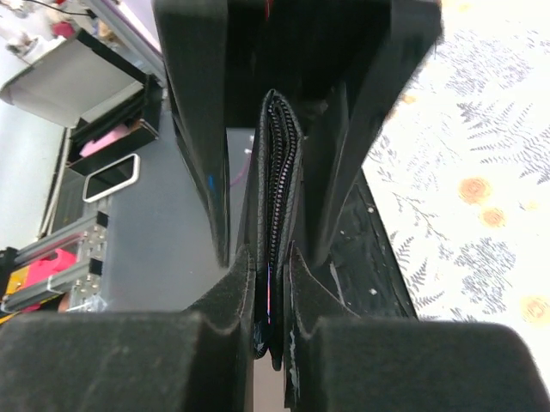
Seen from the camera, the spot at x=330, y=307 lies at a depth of three inches.
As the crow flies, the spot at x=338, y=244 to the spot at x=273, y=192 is fourteen inches.
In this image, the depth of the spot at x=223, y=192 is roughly six inches.
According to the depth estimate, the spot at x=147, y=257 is twenty-four inches from the camera.
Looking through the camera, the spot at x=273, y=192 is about five inches away.
